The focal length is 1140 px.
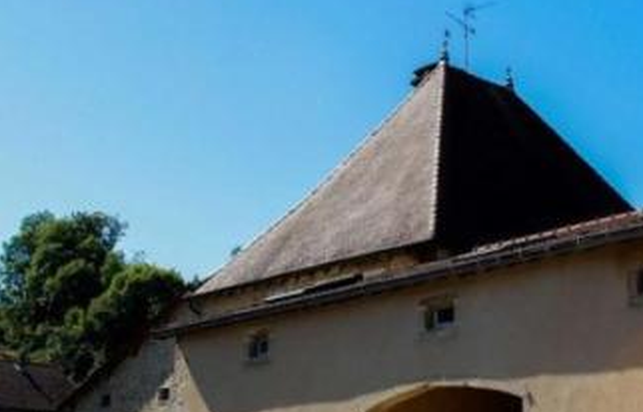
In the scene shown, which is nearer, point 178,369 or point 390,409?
point 390,409

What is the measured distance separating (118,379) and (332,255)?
11.1 metres

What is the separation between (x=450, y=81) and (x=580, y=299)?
10.7 meters

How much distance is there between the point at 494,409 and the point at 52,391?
52.1 m

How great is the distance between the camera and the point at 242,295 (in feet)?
73.7

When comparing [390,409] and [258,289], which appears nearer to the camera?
[390,409]

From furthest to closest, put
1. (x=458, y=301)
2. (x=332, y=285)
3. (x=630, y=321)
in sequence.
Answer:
(x=332, y=285)
(x=458, y=301)
(x=630, y=321)

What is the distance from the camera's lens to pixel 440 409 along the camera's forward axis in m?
16.9

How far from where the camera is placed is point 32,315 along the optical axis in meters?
76.2

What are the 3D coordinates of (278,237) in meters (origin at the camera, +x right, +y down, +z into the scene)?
(-0.84, 0.62, 22.92)

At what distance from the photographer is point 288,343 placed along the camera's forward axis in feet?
59.5

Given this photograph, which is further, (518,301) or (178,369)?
(178,369)

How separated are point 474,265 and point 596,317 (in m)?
2.00

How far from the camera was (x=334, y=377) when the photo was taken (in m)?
16.9

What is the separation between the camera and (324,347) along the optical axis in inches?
680

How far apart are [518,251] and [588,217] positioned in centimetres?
865

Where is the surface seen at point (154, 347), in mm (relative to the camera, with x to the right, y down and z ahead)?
(-3983, 3408, 28086)

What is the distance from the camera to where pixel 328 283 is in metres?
18.8

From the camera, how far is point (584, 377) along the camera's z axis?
1300cm

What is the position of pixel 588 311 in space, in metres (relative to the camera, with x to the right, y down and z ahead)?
(3.12, 1.23, 13.08)

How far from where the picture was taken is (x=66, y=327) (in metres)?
70.2

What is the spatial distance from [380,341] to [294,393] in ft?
7.61

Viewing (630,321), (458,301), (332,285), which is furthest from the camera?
(332,285)
